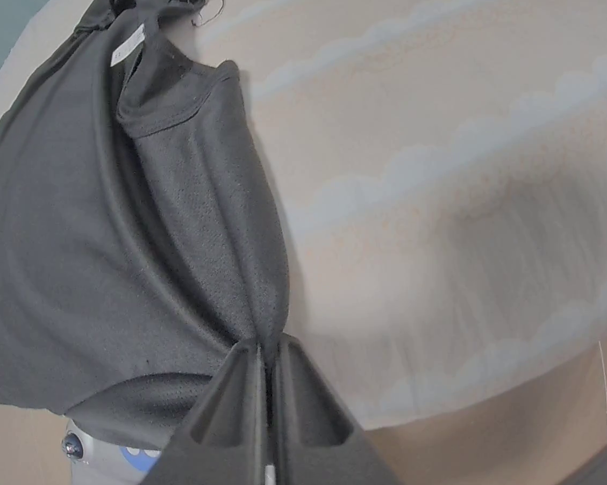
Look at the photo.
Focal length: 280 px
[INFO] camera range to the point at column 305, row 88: 121 millimetres
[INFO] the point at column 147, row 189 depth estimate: 121 millimetres
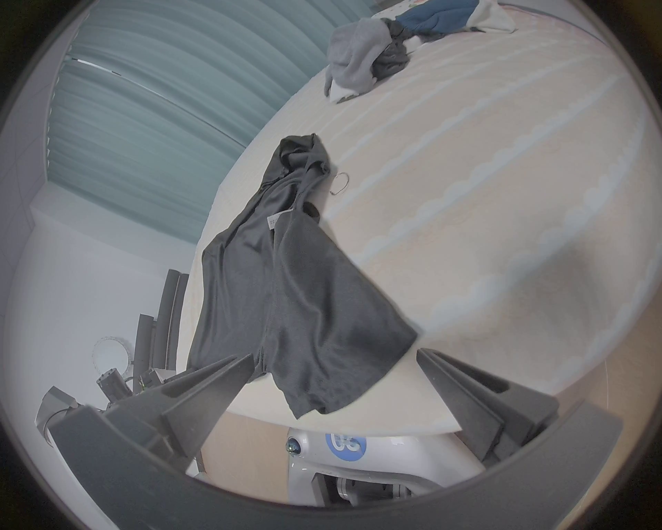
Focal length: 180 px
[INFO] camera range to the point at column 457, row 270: 107 millimetres
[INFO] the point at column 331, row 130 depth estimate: 287 millimetres
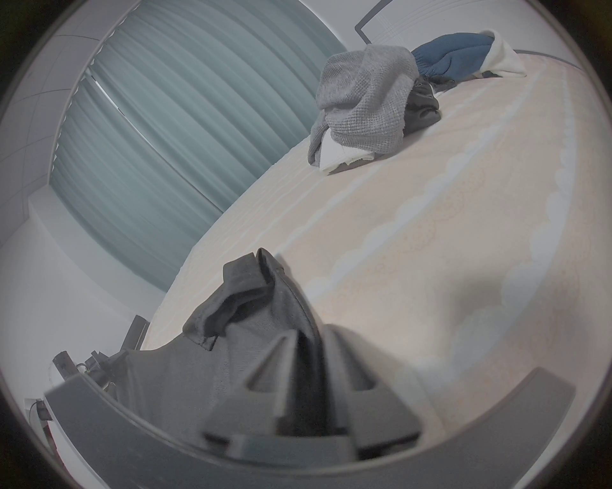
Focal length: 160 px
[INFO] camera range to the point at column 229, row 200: 1337 millimetres
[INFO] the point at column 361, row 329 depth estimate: 72 millimetres
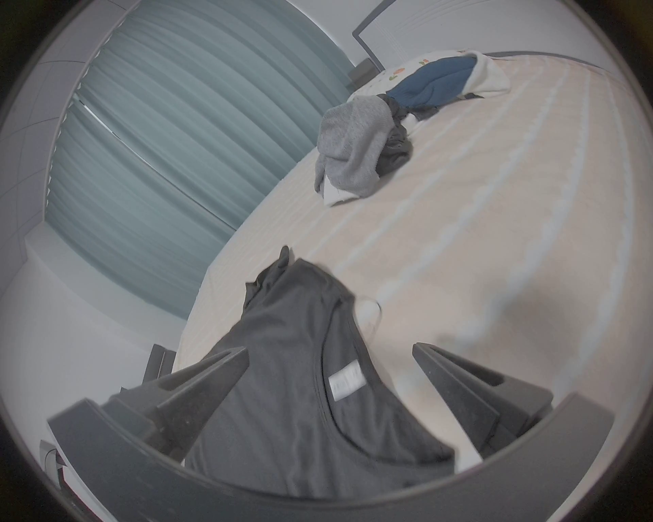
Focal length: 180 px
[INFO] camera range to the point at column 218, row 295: 579 millimetres
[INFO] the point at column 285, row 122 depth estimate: 1089 millimetres
